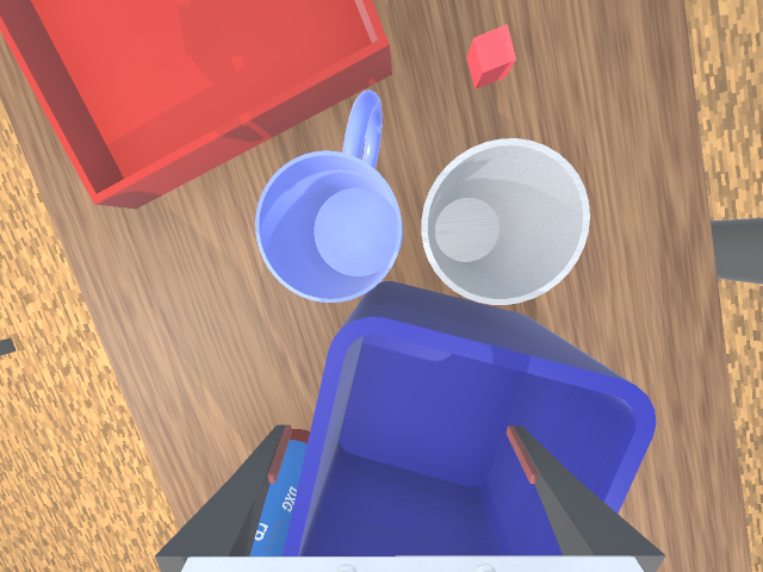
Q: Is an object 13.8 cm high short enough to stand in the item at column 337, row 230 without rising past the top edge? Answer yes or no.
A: no
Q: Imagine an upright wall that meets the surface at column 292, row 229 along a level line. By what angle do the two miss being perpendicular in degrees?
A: 90
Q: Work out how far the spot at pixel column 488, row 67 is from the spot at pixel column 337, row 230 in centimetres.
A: 14.4
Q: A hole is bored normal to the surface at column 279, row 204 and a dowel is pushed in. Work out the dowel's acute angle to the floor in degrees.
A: 0
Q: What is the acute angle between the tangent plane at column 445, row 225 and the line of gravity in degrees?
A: 90
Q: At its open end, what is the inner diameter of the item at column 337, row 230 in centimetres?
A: 6.7
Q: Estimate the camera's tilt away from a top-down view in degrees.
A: 10
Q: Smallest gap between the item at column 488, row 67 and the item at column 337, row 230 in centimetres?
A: 7.2
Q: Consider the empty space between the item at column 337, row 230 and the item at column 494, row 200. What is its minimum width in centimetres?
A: 0.9
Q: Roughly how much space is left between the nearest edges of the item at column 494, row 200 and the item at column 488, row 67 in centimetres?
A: 6.8
